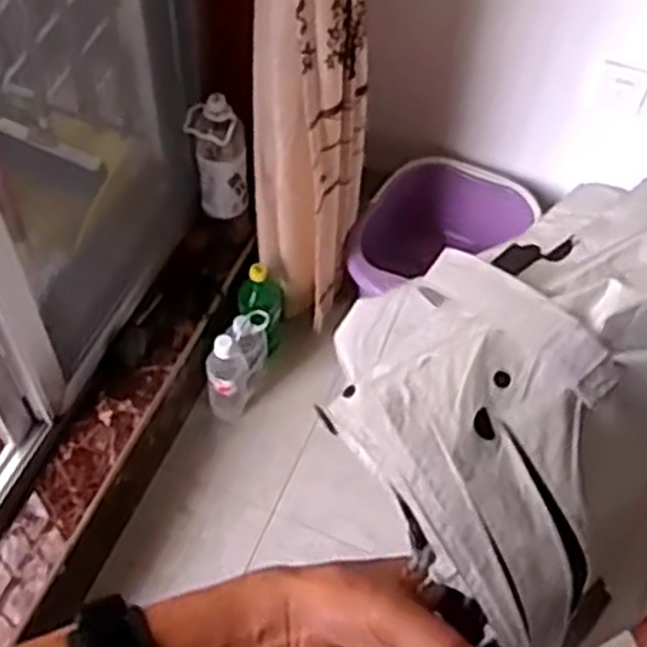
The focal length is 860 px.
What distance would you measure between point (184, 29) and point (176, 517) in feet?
2.827

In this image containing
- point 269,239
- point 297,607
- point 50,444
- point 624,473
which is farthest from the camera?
point 269,239

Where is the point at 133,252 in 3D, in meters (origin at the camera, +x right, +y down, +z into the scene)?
(-0.329, -0.124, 1.473)

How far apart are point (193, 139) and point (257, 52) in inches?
9.83

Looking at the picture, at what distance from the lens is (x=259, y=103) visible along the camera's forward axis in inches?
52.92

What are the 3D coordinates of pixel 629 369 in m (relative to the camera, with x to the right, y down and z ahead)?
(0.116, 0.018, 0.337)

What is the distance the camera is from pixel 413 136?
67.35 inches

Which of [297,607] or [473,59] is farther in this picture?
[473,59]

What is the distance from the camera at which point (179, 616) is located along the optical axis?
1.288 feet

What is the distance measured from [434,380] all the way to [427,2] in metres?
1.379

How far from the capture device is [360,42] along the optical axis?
1.307 meters

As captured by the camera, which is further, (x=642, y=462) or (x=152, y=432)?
(x=152, y=432)

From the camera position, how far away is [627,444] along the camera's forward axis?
34.0 centimetres

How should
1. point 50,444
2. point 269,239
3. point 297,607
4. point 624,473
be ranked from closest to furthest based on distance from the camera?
point 624,473
point 297,607
point 50,444
point 269,239

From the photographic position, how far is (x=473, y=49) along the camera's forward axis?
161.1 centimetres

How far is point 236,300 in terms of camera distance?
1578 millimetres

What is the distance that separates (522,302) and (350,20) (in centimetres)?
100.2

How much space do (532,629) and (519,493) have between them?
5.6cm

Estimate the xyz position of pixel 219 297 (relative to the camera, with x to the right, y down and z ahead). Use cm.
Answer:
(-19.2, -4.7, 156.7)

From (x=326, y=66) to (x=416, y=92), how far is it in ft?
1.464

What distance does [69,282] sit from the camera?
1.561 meters

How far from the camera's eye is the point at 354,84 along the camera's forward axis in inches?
52.84

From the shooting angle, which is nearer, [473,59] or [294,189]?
[294,189]
